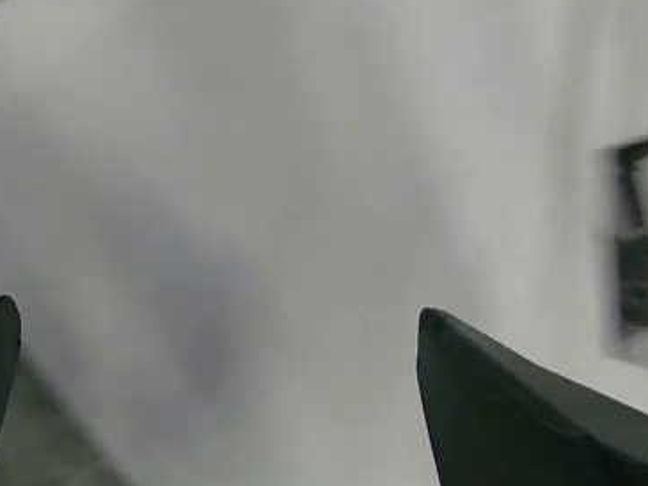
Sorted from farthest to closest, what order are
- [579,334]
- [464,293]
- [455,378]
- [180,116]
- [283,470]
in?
[579,334] → [464,293] → [283,470] → [180,116] → [455,378]

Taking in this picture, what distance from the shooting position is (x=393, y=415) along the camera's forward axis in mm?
311

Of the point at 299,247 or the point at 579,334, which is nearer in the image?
the point at 299,247

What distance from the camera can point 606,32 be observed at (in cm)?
31.9

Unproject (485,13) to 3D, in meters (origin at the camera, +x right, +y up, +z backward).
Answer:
(0.063, 0.091, -0.283)

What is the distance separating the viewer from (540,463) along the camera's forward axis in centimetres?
9.1

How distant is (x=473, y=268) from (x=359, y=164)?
0.078 metres

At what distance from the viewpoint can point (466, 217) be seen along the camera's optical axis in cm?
30.4

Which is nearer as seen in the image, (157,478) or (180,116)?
(180,116)

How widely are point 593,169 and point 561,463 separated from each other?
274mm

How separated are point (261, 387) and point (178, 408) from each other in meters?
0.035

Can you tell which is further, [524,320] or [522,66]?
[524,320]

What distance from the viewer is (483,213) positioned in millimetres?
308

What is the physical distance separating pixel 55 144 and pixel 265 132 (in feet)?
0.241

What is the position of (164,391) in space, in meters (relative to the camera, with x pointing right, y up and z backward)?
(-0.059, -0.055, -0.253)

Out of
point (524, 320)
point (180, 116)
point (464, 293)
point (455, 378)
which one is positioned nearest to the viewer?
point (455, 378)

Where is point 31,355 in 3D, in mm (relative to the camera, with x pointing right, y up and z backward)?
(-99, -38, -225)

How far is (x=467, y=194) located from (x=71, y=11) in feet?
0.573

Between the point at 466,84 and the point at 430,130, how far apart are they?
0.024 m

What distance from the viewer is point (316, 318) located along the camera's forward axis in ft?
0.914

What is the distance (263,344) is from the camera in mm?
269

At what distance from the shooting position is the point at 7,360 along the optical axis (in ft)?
0.452

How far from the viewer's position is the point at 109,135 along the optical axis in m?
0.220
